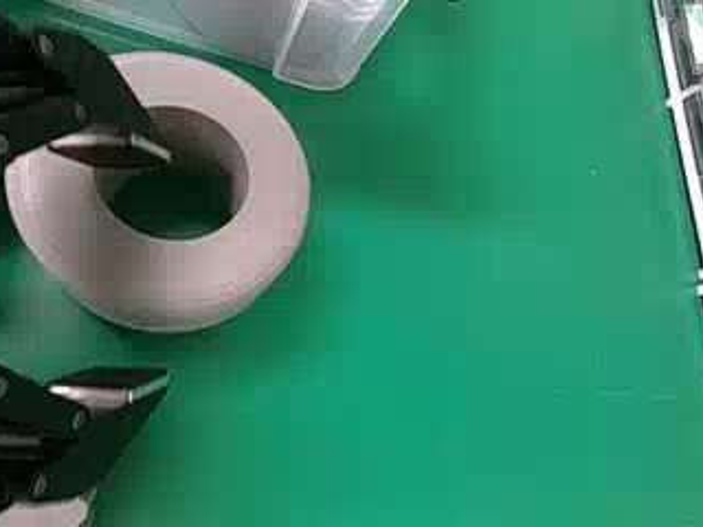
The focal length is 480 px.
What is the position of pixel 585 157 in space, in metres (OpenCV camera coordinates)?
(0.176, -0.080, 0.349)

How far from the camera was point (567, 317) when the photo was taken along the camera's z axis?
0.980 ft

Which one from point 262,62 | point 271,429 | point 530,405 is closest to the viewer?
point 271,429

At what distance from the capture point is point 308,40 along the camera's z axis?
22.3 cm

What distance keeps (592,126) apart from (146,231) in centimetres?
33.1

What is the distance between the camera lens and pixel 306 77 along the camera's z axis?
0.806ft

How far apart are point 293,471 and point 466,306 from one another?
12.9cm

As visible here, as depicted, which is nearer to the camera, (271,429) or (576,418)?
(271,429)

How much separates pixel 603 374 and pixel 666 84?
0.291 metres

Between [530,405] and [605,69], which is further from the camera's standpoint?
[605,69]

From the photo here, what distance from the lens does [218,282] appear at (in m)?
0.154

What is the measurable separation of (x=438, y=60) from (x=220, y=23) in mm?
151

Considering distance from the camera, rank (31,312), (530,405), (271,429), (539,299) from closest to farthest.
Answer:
(31,312), (271,429), (530,405), (539,299)

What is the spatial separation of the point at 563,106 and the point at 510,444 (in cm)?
25.2

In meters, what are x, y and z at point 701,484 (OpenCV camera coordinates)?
(0.238, 0.150, 0.307)

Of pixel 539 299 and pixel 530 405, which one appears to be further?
pixel 539 299

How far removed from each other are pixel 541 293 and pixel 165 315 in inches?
9.05

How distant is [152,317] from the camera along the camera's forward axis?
15.1 cm

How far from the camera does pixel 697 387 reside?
1.086 feet

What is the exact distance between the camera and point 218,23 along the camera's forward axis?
22.3cm

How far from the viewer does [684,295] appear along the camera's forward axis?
0.353 meters

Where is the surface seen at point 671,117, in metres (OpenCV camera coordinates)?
(0.286, -0.131, 0.409)

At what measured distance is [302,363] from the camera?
22.3cm
